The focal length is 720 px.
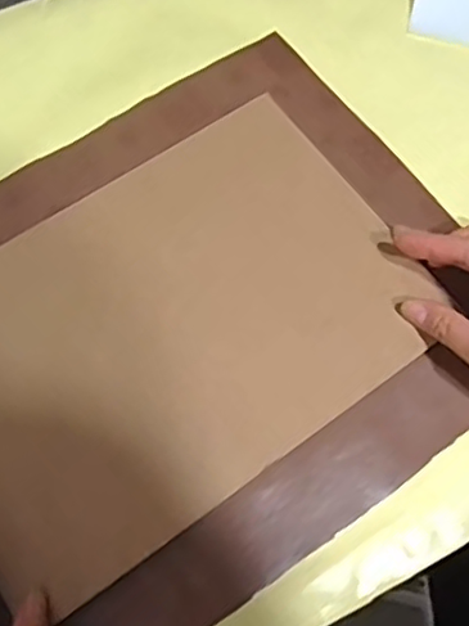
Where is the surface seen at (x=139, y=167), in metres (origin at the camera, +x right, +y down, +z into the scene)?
(-0.065, -0.100, 0.489)

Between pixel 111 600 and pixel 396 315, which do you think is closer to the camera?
pixel 111 600

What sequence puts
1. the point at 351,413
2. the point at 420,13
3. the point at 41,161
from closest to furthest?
the point at 351,413 < the point at 41,161 < the point at 420,13

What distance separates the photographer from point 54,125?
49.4 cm

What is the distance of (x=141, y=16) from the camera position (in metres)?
0.532

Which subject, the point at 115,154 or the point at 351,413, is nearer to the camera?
the point at 351,413

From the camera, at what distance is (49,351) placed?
425 mm

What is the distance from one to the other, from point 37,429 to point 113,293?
93 millimetres

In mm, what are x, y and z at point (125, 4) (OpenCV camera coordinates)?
(-83, -233, 534)

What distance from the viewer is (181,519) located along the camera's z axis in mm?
410

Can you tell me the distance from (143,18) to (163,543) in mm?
371

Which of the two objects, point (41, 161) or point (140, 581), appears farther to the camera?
point (41, 161)

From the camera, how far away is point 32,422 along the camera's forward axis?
0.410 metres

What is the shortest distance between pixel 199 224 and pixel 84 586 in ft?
0.744

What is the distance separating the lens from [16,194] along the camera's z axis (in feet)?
1.545

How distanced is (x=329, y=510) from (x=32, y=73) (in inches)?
13.98

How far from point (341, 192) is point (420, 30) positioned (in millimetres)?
156

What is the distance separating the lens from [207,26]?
53.4cm

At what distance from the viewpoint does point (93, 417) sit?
416 millimetres

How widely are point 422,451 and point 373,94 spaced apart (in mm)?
262

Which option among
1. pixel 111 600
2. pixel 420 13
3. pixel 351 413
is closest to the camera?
pixel 111 600

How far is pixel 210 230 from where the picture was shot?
0.471m

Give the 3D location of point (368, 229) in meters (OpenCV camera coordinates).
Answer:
(0.088, -0.055, 0.477)
